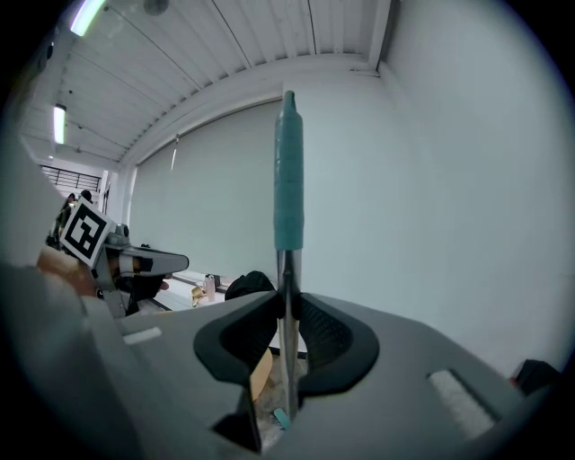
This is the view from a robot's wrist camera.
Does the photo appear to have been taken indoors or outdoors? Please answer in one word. Indoors
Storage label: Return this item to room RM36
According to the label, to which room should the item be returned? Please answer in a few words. Room RM36
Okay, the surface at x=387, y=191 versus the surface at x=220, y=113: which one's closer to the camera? surface at x=387, y=191
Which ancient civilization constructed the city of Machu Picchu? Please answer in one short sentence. Machu Picchu was constructed by the Inca civilization.
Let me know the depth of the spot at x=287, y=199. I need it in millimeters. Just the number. 91
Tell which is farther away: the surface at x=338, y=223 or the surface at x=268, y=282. surface at x=268, y=282
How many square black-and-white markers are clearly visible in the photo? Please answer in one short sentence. There is one square black-and-white marker clearly visible.
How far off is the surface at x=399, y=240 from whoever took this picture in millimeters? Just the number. 753
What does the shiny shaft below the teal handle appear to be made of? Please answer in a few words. It appears to be metal.
